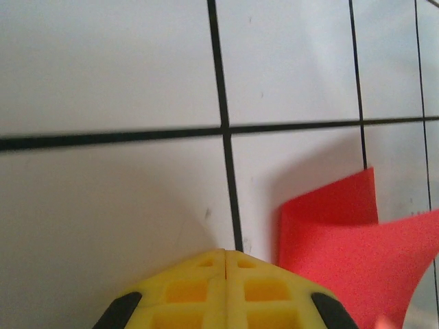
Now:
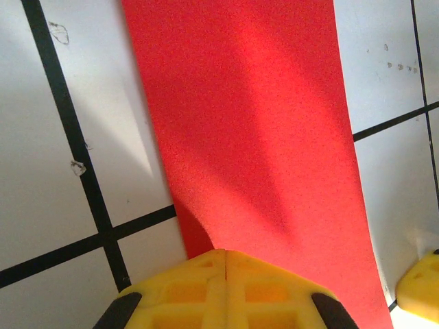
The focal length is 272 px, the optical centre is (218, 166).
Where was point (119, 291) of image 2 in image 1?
on the gripper
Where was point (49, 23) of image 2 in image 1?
[243, 239]
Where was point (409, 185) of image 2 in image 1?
[420, 307]
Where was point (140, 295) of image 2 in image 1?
on the gripper
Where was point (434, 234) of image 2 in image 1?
out of view
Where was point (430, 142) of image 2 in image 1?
[434, 267]
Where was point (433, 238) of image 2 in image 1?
out of view
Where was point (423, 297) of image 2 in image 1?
out of view
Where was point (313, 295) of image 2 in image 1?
on the gripper
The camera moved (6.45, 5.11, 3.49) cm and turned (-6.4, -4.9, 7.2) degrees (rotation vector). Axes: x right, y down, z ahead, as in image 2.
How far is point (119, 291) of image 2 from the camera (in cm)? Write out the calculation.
Same point in image 1: it moves with the camera, so can't triangulate
Depth ≈ 7.8 cm
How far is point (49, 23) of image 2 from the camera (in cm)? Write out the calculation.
Same point in image 1: (243, 239)
Lens distortion: small
With the camera's turn undone = (243, 239) rotated by (6.4, 4.9, -7.2) degrees = (273, 203)
Shift in x = 273 - 49 = 224 px
Pixels from centre = 273 - 218 = 55 px
Depth = (focal length · move right - pixels from centre · move ahead) / shift = (272 · 6.45 - 55 · 3.49) / 224 = (1754.4 - 191.95) / 224 = 1562.45 / 224 = 7.0 cm
